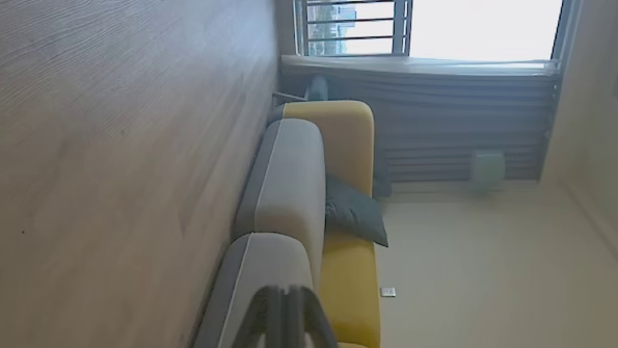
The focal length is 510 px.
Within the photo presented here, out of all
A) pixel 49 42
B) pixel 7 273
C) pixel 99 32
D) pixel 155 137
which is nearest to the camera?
pixel 7 273

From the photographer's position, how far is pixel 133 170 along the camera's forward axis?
47.41 inches

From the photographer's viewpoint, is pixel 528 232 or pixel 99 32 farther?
pixel 528 232

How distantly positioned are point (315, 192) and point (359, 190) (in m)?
0.864

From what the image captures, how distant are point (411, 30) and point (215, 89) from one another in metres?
2.425

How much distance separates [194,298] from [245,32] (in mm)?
1476

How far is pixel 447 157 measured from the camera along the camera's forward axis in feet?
13.694

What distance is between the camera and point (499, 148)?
411.6cm

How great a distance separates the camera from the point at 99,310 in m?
0.993

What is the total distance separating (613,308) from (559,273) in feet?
1.241

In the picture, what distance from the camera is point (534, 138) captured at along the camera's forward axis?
4.084 m

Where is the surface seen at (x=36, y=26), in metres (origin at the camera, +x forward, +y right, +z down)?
(0.854, -0.448, -0.241)

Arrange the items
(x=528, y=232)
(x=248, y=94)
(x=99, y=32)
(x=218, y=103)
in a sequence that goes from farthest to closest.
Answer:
(x=528, y=232)
(x=248, y=94)
(x=218, y=103)
(x=99, y=32)

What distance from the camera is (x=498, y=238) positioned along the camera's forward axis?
3.612m

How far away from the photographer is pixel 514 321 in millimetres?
2853

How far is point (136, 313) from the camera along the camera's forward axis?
1.162 meters

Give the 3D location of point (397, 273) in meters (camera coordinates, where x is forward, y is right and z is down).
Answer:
(3.237, 0.563, 0.645)

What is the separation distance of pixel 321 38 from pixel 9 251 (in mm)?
3569

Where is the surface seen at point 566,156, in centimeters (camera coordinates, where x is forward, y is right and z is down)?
(417.2, 206.9, -13.5)

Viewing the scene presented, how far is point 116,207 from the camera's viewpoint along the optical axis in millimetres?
1102

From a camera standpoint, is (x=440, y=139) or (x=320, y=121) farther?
(x=440, y=139)

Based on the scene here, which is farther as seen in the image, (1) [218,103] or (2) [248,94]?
(2) [248,94]

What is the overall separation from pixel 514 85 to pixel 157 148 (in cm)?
324.6
